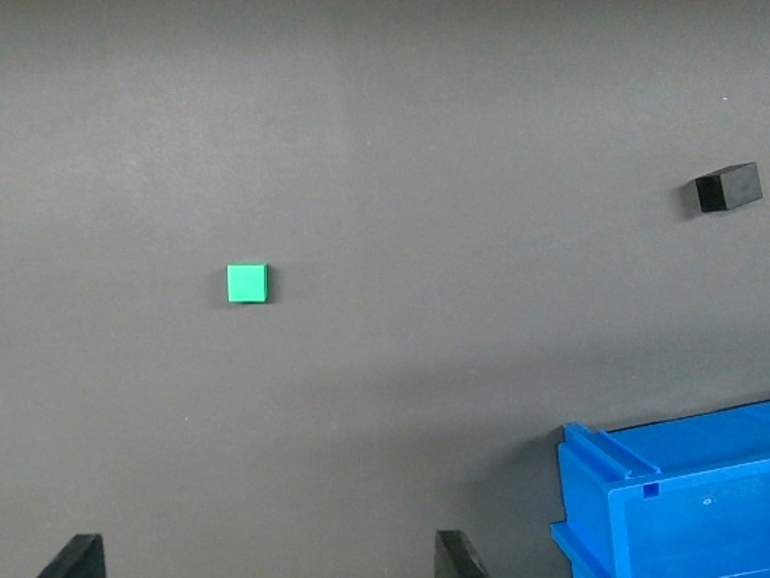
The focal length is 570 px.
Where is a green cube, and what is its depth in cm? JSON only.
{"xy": [250, 285], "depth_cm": 56.8}
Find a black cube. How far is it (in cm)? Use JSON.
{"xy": [725, 189], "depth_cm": 54.1}
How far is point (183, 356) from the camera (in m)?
0.595
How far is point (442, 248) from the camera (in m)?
0.572
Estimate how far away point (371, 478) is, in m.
0.622
